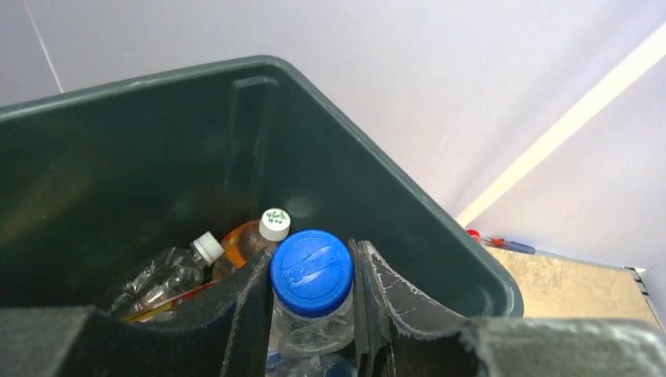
Who's farther from the camera here, the bin near (153,159) or the blue cap near (311,263)?
Answer:
The bin.
4 centimetres of clearance, enough for the blue cap near (311,263)? Return a boolean.
Answer:
True
